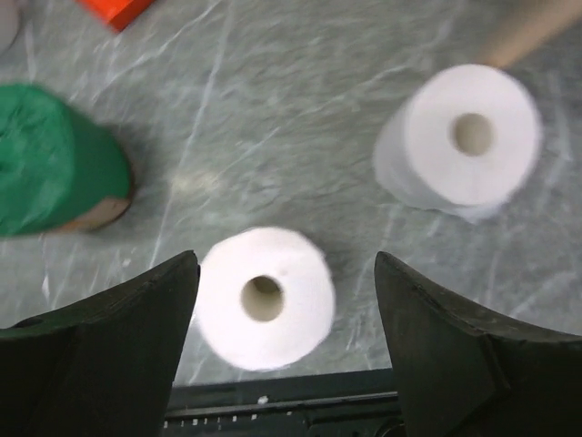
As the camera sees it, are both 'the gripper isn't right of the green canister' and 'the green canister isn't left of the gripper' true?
no
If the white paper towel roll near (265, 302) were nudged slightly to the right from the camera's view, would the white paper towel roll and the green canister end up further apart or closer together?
further apart
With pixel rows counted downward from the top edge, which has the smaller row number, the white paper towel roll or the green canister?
the green canister
